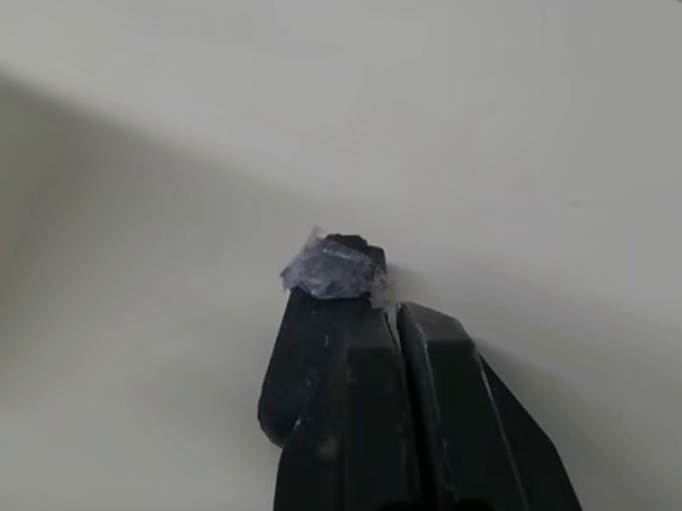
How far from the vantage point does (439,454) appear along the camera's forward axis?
0.06 m

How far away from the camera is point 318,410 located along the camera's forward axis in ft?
0.23

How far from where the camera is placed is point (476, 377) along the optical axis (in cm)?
7.0

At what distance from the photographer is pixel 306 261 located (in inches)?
3.94

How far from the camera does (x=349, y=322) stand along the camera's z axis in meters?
0.09

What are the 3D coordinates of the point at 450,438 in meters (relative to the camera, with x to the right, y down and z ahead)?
(0.012, 0.020, 0.063)

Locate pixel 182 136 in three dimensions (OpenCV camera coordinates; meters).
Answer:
(-0.038, -0.028, 0.138)

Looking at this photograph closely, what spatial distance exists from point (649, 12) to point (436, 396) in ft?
0.49

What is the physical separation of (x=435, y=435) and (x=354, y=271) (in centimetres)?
4.0

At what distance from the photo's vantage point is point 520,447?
0.07m

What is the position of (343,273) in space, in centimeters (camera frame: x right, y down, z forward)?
(0.0, 0.3, 10.0)

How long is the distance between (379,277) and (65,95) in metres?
0.10

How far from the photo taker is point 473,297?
0.12 m

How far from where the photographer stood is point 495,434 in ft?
0.21

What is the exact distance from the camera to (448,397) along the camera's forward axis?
6.7 cm
